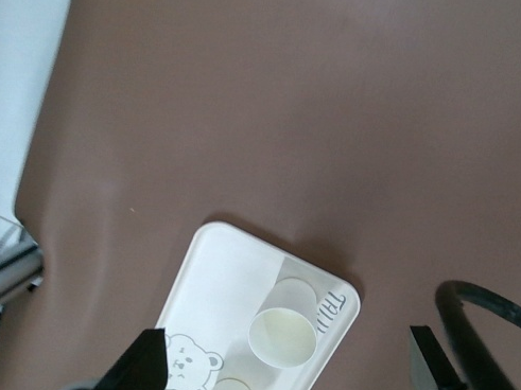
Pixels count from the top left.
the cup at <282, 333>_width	7.0 centimetres.
